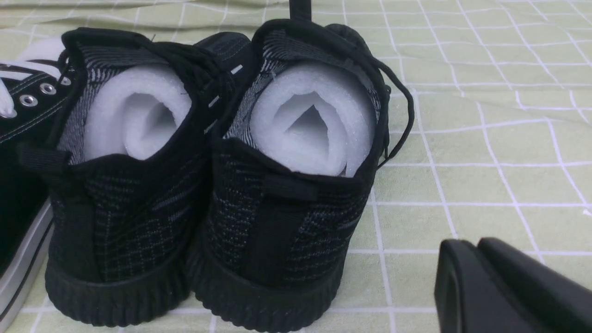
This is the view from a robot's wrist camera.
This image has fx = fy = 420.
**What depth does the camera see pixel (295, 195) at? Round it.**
17 centimeters

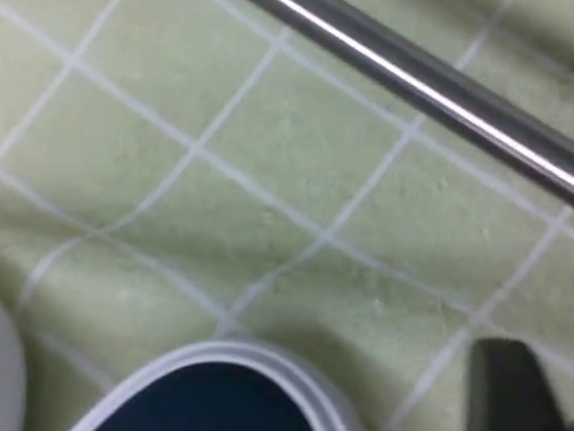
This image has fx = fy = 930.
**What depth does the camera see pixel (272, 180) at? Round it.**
26 centimeters

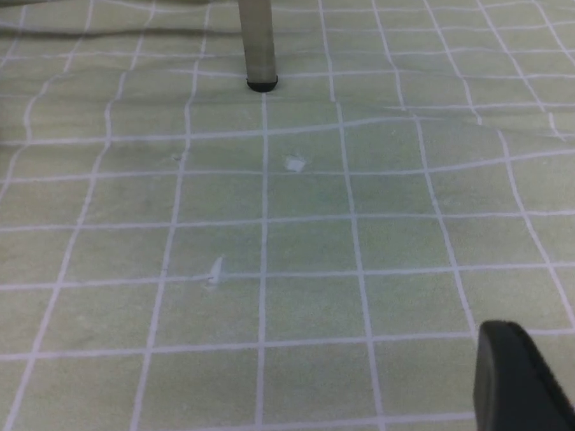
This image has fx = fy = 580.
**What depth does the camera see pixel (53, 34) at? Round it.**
47 centimeters

